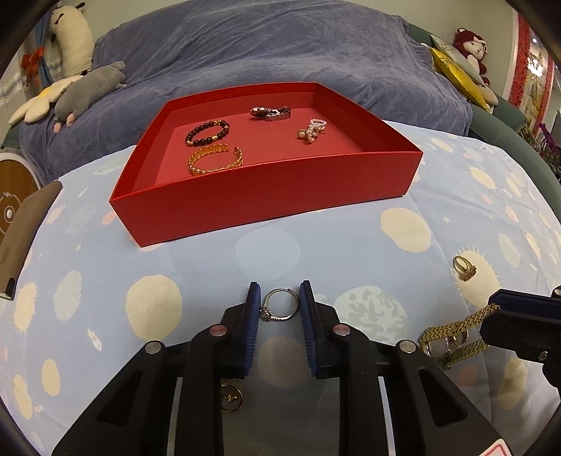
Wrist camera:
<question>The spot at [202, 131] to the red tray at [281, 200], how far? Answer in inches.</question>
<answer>distance from the spot at [202, 131] to the red tray at [281, 200] is roughly 8.0 inches</answer>
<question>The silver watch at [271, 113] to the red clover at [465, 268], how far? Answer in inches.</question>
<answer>distance from the silver watch at [271, 113] to the red clover at [465, 268] is roughly 11.9 inches</answer>
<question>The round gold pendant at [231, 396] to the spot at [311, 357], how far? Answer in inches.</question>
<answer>distance from the round gold pendant at [231, 396] to the spot at [311, 357] is roughly 2.1 inches</answer>
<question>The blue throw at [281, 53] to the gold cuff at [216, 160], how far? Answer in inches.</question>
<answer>distance from the blue throw at [281, 53] to the gold cuff at [216, 160] is roughly 36.6 inches</answer>
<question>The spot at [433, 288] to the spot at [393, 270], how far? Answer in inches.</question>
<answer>distance from the spot at [433, 288] to the spot at [393, 270] is roughly 1.4 inches</answer>
